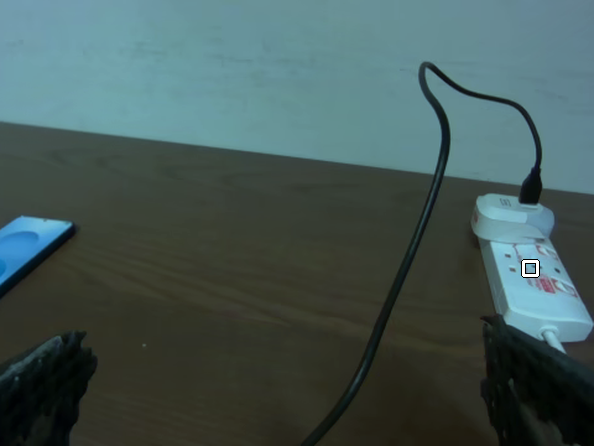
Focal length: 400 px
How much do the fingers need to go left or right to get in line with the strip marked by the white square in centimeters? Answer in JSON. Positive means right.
{"right_cm": 22.4}

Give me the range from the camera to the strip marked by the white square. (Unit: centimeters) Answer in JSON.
{"answer_cm": 35.5}

